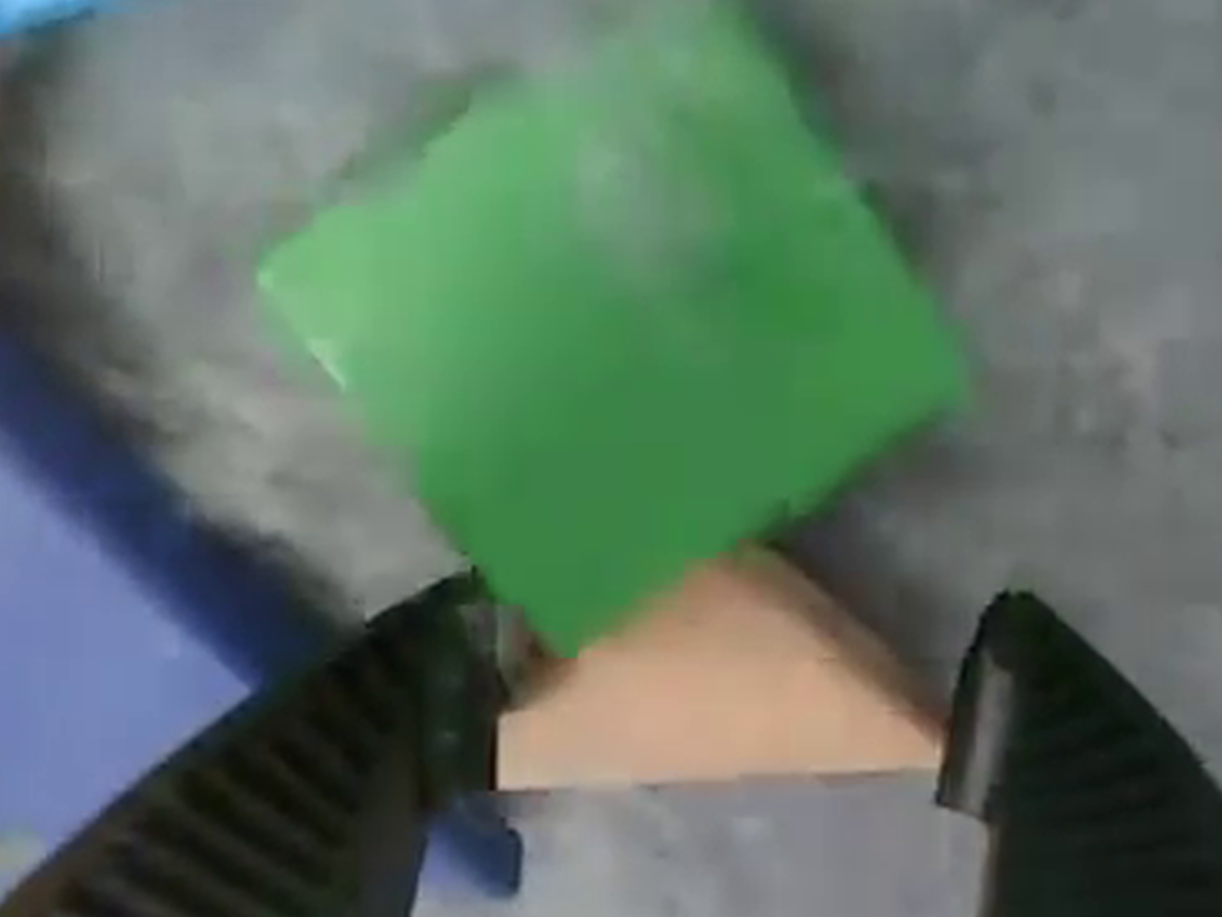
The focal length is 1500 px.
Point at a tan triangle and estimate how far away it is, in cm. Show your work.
Location: (712, 719)
Opposite edges: (534, 676), (896, 660)
Size in pixels = √((896 − 534)² + (676 − 660)²) = 362 px
Actual size ≈ 2.8 cm
Depth = focal length × actual size ÷ size in pixels = 1500 × 2.8 ÷ 362 = 11.6 cm
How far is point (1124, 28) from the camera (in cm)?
9.8
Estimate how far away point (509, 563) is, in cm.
10.8
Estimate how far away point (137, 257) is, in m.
0.110
